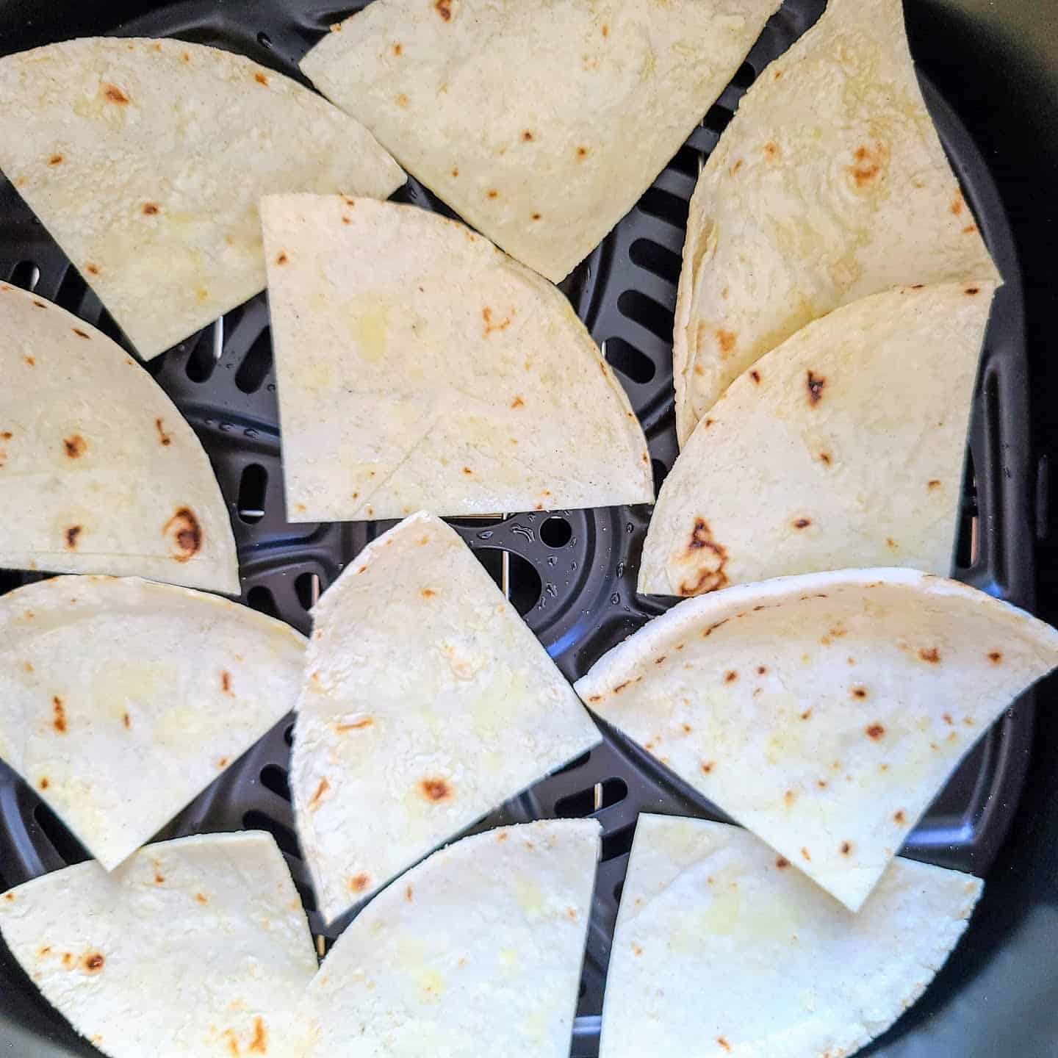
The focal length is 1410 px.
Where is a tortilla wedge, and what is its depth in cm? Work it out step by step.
Position in the image: (417, 711)
Endpoints: (328, 920), (471, 552)
Size in the image = √((471 - 328)² + (920 - 552)²) = 395 px
True size ≈ 9.0 cm
Depth = focal length · true size / size in the image = 1410 · 9.0 / 395 = 32.1 cm
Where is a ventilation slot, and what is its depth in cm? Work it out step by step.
Position in the image: (591, 799)
Endpoints: (555, 812), (627, 786)
Size in the image = √((627 - 555)² + (812 - 786)²) = 77 px
True size ≈ 1.9 cm
Depth = focal length · true size / size in the image = 1410 · 1.9 / 77 = 34.8 cm
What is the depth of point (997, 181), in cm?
33.9
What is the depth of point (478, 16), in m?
0.32
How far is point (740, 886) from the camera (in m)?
0.33
